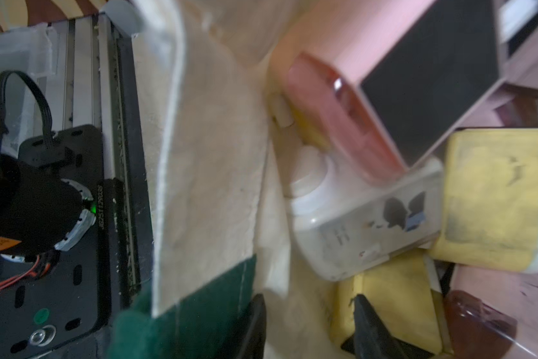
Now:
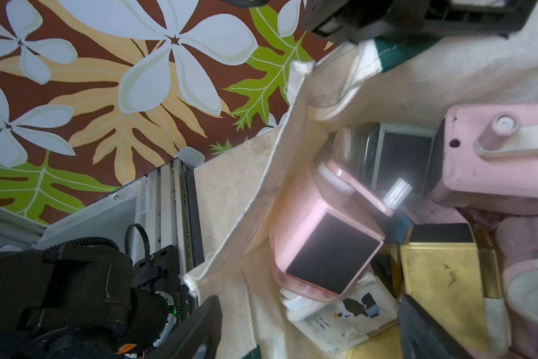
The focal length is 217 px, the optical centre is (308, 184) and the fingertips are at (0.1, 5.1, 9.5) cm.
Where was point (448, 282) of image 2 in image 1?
[507, 182]
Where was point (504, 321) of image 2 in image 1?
out of view
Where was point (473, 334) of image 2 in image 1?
[518, 247]
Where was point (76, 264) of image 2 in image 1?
out of view
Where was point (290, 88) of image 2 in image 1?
out of view
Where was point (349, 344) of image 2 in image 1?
[362, 267]
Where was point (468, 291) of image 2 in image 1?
[532, 191]
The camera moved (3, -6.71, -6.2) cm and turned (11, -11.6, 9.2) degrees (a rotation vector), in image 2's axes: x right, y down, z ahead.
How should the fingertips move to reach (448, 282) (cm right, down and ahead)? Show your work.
Same point in image 1: (507, 182)
Lens distortion: small
Corrected for the turn = (507, 182) rotated by (-11, 11.6, -9.2) degrees = (608, 184)
Disparity in x = 608 − 448 = 160 px
Pixels from centre = 608 − 308 = 300 px
Depth = (focal length × move right − pixels from centre × move ahead) / disparity = (217 × 3 − 300 × (-6.2)) / 160 = (651 − (-1860)) / 160 = 2511 / 160 = 15.7 cm
Right of the camera ≈ 10.1 cm
Down from the camera ≈ 6.7 cm
From the fingertips = (right, down, depth) − fingertips = (10.1, 6.7, 15.7) − (0.1, 5.1, 9.5) = (10.0, 1.6, 6.2) cm
Between the fingers? no
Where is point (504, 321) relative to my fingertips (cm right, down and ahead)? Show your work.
Same point in image 1: out of view, so can't triangulate
Depth by eye ≈ 14.4 cm
Right of the camera ≈ 13.1 cm
Down from the camera ≈ 8.5 cm
From the fingertips = (right, down, depth) − fingertips = (13.1, 8.5, 14.4) − (0.1, 5.1, 9.5) = (13.0, 3.4, 4.9) cm
Between the fingers? no
